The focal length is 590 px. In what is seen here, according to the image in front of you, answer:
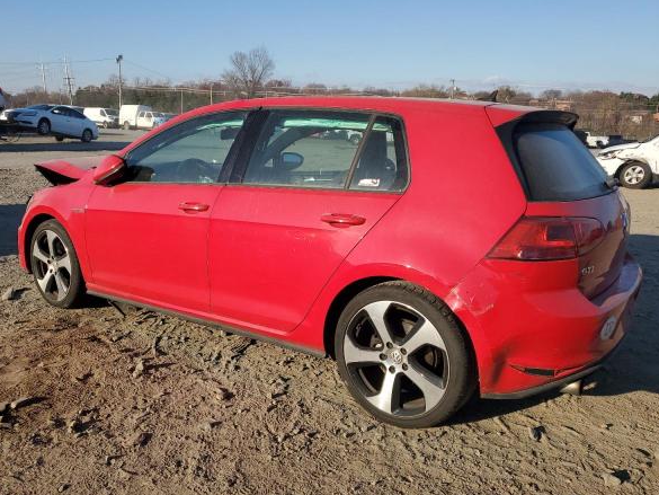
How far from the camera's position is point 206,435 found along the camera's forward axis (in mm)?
2900

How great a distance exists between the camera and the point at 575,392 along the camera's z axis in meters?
3.26

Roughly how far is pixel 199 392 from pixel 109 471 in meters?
0.79

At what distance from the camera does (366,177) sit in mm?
3129

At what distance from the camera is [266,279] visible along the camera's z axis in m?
3.36

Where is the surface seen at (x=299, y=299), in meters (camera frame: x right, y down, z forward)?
(-0.17, 0.29, 3.26)

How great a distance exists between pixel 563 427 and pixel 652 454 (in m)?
0.41

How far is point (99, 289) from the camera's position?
427 centimetres

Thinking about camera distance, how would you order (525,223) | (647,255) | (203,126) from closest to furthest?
1. (525,223)
2. (203,126)
3. (647,255)

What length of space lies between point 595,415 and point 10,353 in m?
3.52

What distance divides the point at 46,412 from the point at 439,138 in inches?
97.6

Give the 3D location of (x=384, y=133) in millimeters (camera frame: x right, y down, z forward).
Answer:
(295, -609, 3170)

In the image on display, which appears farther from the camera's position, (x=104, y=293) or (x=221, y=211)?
(x=104, y=293)

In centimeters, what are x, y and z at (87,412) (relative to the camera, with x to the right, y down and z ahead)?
(-127, 86, 309)

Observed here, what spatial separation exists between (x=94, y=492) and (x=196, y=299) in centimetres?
144

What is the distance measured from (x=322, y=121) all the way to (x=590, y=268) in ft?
5.47

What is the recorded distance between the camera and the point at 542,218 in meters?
2.72

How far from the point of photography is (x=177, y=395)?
3.30 meters

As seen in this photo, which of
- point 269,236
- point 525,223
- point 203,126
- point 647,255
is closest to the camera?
point 525,223

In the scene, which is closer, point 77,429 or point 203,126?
point 77,429

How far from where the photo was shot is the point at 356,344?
3.11 meters

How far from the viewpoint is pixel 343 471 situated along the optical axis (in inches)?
104

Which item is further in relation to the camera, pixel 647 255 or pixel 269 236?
pixel 647 255
